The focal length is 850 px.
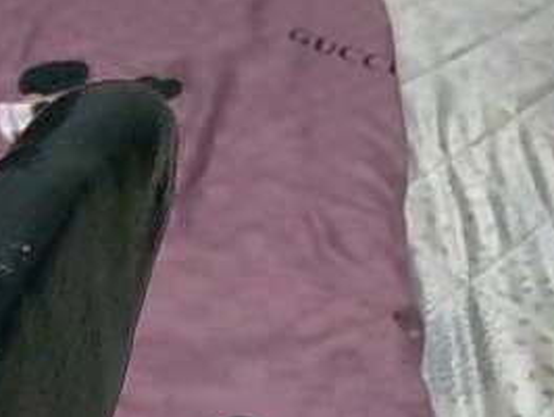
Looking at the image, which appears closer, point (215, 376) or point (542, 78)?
point (215, 376)

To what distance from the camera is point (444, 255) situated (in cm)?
58.9

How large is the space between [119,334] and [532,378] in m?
0.467

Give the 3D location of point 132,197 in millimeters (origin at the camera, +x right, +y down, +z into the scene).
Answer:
(-14, -1, 89)

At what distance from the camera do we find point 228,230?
559mm

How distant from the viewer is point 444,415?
1.637 ft

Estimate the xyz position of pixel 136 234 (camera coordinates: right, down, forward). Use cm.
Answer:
(-1.4, 0.2, 9.2)

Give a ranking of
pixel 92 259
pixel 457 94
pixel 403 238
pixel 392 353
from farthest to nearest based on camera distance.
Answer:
1. pixel 457 94
2. pixel 403 238
3. pixel 392 353
4. pixel 92 259

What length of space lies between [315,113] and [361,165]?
0.069 meters

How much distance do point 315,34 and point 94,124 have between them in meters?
0.675

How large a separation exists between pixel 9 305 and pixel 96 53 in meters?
0.680

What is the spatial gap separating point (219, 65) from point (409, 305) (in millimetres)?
281

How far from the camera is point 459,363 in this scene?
524 millimetres

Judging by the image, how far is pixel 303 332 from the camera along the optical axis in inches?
19.66

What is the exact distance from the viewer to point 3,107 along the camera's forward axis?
663 mm

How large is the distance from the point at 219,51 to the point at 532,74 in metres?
0.286

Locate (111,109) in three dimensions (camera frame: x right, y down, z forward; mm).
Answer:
(-17, -10, 90)

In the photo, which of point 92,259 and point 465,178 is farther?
point 465,178

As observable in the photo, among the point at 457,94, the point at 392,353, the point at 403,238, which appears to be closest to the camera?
the point at 392,353

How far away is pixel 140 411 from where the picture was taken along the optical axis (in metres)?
0.471

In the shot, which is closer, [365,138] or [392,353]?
[392,353]

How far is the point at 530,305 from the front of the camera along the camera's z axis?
1.826 ft

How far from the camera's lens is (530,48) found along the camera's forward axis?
2.589 feet
